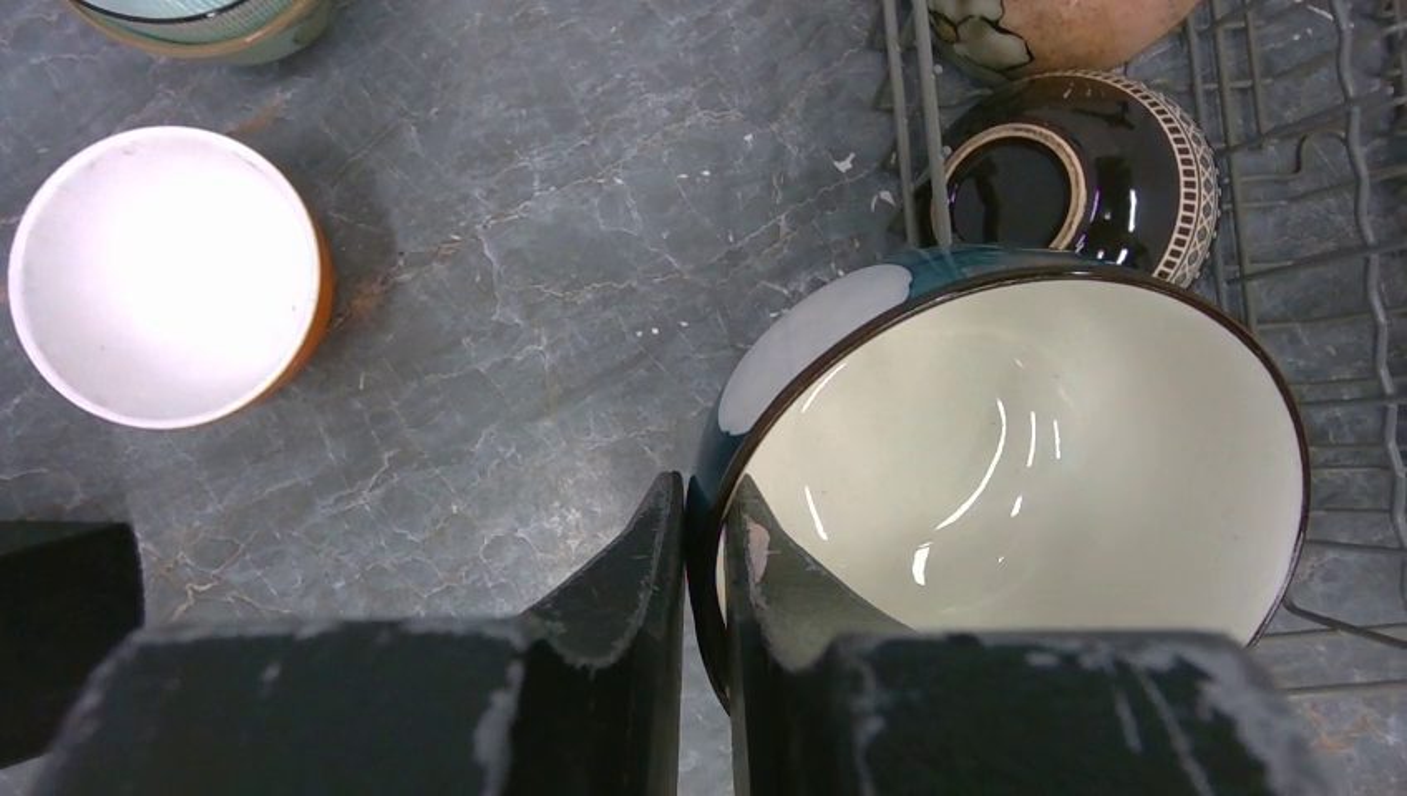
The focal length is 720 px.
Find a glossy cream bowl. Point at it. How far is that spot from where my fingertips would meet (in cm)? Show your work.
Where the fingertips would meet: pixel (705, 489), depth ≈ 14.9 cm
Glossy cream bowl: pixel (168, 256), depth ≈ 27.7 cm
Ahead = object depth − fingertip depth = 27.7 − 14.9 = 12.8 cm
Right of the fingertips ≈ -21.1 cm
Down from the fingertips ≈ -7.5 cm
Total distance = √(ahead² + right² + down²) = √(12.8² + (-21.1)² + (-7.5)²) = 25.8 cm
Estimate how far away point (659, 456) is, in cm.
32.8
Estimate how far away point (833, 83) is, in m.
0.337
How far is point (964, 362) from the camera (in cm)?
16.2
